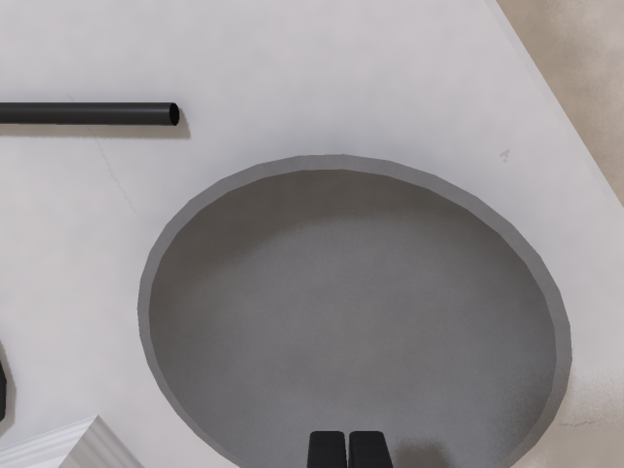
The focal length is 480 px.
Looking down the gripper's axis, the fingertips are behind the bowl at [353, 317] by 4.2 centimeters.
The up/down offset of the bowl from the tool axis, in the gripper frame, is 0.6 centimeters up.
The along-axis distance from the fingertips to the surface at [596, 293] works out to 3.3 centimeters.
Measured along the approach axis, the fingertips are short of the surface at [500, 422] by 2.7 centimeters.
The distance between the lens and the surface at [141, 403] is 16.3 centimeters.
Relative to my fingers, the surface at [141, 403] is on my left.
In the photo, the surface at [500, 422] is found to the right of the gripper.
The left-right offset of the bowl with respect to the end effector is 0.5 centimeters right.
